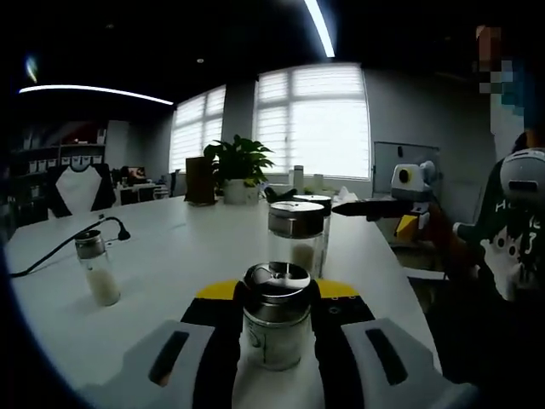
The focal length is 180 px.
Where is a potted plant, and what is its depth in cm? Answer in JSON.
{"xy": [237, 161], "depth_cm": 87.3}
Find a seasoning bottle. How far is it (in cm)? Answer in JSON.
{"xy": [295, 221], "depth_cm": 15.4}
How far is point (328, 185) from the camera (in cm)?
226.7
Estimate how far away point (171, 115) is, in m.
3.373
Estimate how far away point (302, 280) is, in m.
0.103
